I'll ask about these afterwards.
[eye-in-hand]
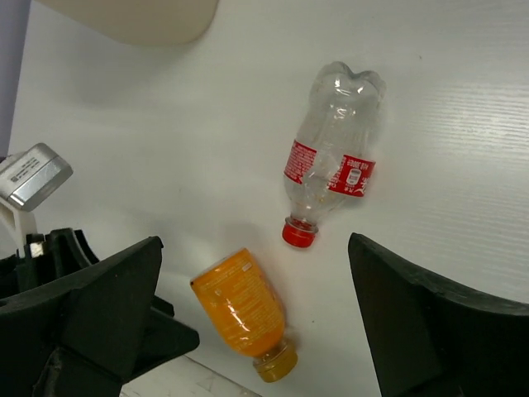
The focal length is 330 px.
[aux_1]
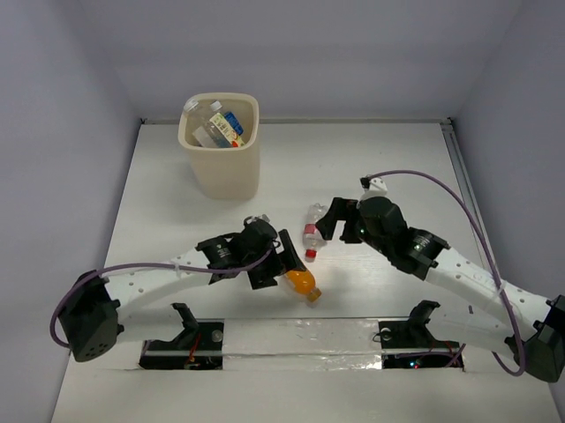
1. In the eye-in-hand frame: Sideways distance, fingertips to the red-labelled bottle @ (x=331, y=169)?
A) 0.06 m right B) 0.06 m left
A
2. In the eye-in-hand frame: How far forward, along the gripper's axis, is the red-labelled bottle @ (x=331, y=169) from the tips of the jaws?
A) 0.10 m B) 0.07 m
A
